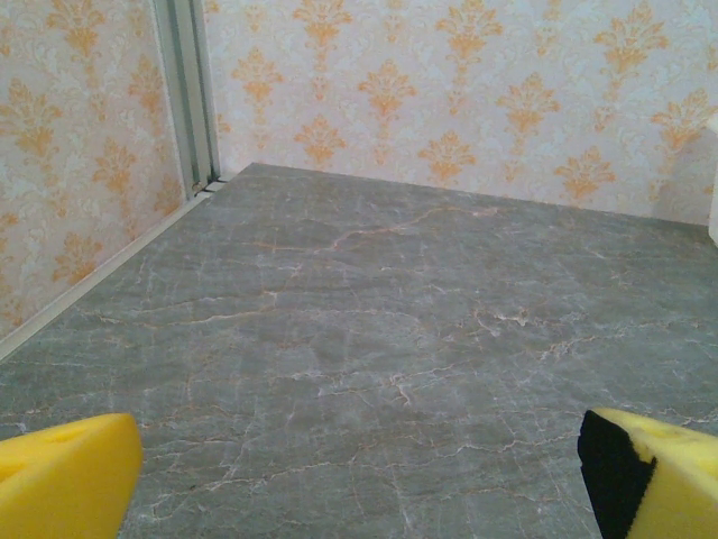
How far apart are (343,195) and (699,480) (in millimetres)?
418

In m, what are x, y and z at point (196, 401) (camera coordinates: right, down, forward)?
(-0.084, 0.070, 0.235)

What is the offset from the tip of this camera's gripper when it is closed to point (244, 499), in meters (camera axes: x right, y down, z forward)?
(-0.049, 0.066, 0.099)

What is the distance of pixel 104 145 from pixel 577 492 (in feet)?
1.451

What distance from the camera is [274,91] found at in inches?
19.05

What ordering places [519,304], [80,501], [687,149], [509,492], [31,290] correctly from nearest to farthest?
[80,501] < [509,492] < [519,304] < [31,290] < [687,149]

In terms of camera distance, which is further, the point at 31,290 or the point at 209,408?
the point at 31,290

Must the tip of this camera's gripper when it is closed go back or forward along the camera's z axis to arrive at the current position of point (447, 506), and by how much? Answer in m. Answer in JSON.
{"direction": "forward", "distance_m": 0.101}

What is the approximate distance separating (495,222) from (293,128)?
24.6 centimetres

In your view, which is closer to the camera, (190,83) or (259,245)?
(259,245)

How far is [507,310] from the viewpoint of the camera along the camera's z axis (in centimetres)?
31.4

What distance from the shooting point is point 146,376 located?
247mm

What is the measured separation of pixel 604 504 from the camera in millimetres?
86

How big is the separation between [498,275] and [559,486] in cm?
17.7

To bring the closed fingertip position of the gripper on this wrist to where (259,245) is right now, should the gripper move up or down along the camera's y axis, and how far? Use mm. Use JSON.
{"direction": "up", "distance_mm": 56}

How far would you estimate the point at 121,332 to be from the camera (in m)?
0.276

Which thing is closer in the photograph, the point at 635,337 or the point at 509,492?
the point at 509,492

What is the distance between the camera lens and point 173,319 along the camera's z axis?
28.8cm

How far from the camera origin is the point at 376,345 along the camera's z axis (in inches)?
10.96

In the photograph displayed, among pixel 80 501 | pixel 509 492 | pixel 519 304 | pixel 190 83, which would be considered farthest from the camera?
pixel 190 83

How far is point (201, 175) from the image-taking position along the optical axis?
52.4cm

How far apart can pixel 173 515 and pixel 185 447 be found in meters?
0.033

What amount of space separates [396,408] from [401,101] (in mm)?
335

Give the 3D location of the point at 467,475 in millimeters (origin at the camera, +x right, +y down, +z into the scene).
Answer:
(54, 97, 208)

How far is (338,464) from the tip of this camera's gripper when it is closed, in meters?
0.130

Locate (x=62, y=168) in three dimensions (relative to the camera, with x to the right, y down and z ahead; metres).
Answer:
(-0.239, -0.083, 0.358)

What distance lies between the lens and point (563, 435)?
0.229m
